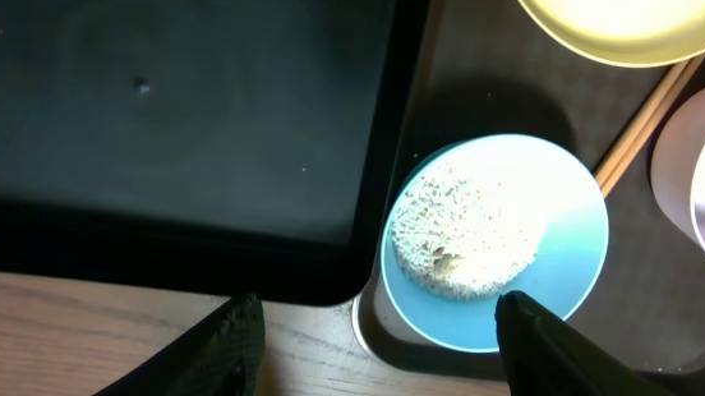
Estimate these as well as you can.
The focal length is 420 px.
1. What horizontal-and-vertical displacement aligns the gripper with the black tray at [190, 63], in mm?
98 millimeters left, then 26 millimeters up.
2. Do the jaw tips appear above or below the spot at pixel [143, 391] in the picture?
Above.
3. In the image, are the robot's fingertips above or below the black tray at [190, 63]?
Below.
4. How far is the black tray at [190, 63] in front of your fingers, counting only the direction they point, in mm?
148 millimeters.
